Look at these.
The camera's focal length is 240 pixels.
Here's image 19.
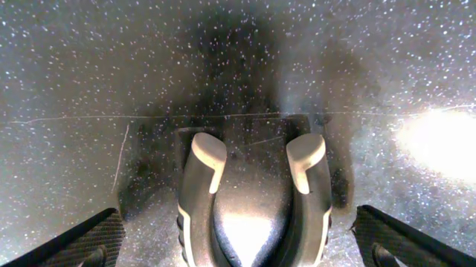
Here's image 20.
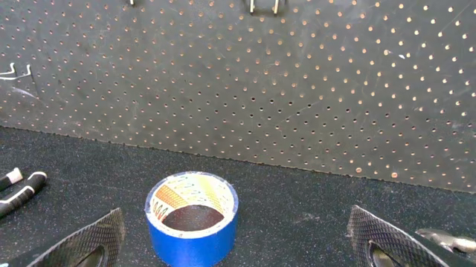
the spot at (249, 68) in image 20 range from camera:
324 millimeters
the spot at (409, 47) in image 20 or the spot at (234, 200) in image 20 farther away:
the spot at (409, 47) in image 20
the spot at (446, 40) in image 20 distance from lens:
275 millimeters
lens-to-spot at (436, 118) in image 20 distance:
315 millimeters
